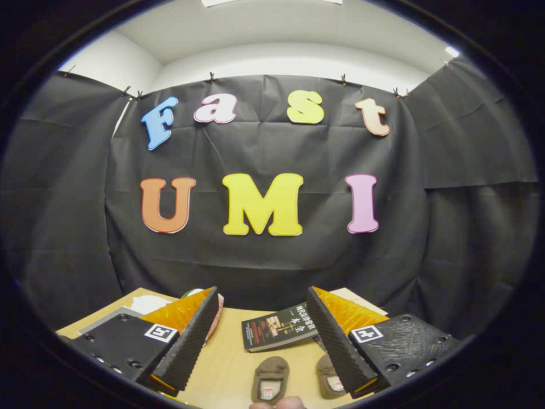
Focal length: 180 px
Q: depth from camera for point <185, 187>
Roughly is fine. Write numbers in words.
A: eighty-one centimetres
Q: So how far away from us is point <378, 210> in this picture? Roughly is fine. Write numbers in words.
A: seventy-eight centimetres
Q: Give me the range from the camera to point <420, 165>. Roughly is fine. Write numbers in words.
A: seventy-four centimetres
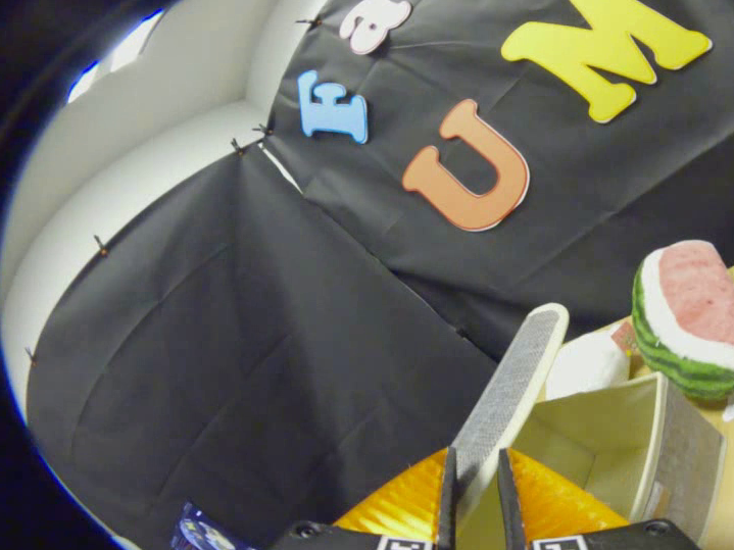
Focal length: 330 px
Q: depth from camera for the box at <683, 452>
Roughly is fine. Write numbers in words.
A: twelve centimetres
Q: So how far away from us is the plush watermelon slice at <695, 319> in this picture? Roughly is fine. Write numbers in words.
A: twenty-one centimetres
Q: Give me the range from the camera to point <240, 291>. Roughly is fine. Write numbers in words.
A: ninety-nine centimetres
